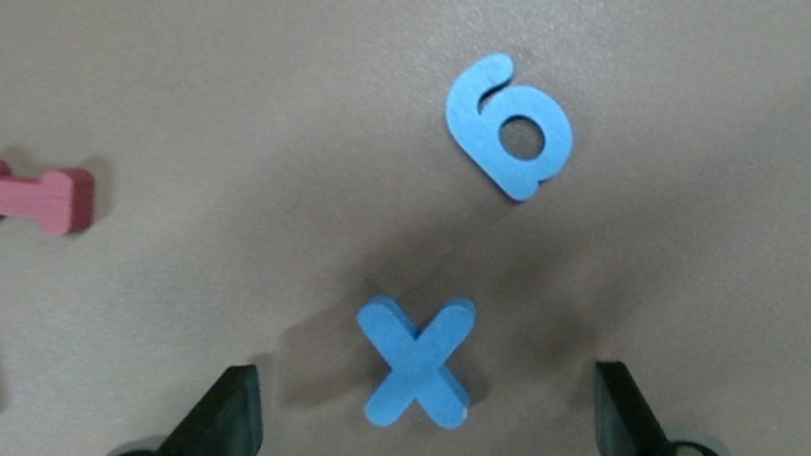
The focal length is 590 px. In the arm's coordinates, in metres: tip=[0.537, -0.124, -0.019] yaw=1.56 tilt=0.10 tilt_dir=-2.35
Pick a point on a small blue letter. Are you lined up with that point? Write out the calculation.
Small blue letter: at (475, 128)
Going straight down, the gripper lands at: (428, 374)
Error right in the image ≈ 0.014 m
Error up in the image ≈ 0.069 m
Image right, in the arm's axes = (cos(yaw), sin(yaw)) = (cos(1.56), sin(1.56)) = (0.011, 1.000)
Image up, in the arm's axes = (-sin(yaw), cos(yaw)) = (-1.000, 0.011)
Move = error right × image right + error up × image up = 0.014 × (0.011, 1.000) + 0.069 × (-1.000, 0.011) = (-0.069, 0.015) m
Goal = tip + move = (0.537, -0.124) + (-0.069, 0.015) = (0.468, -0.109) m
Distance to move = √((-0.069)² + 0.015²) = 0.071 m
Lined up (within 0.02 m)? 0.071 ≥ 0.02, so no
